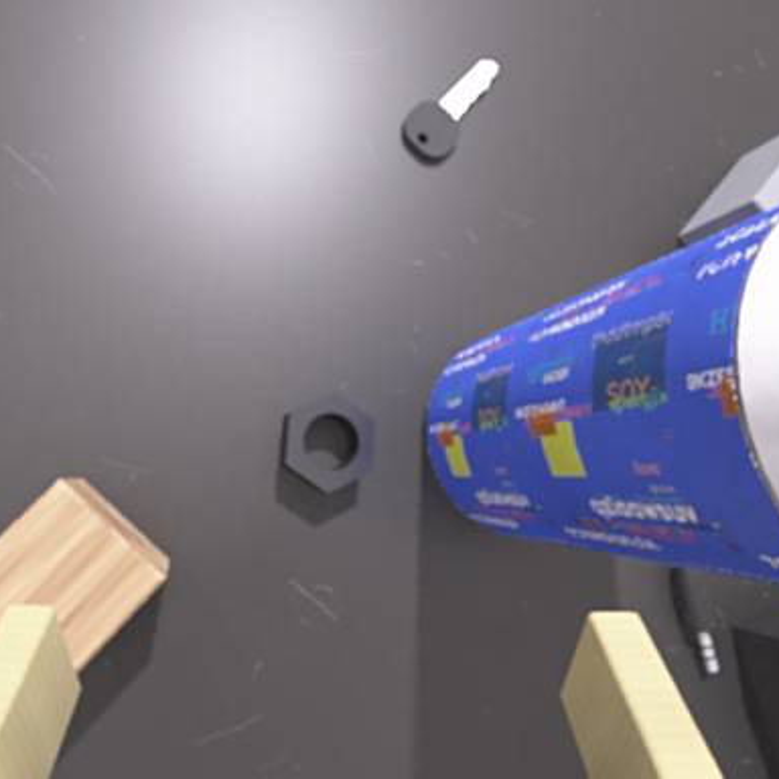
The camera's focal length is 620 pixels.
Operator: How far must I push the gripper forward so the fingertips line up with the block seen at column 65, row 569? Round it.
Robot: The axial distance from the jaws to the block seen at column 65, row 569 is 3 centimeters.
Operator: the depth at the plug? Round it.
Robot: The z-distance from the camera to the plug is 20 centimeters.
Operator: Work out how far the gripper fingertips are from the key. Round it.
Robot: The straight-line distance between the gripper tips and the key is 18 centimeters.
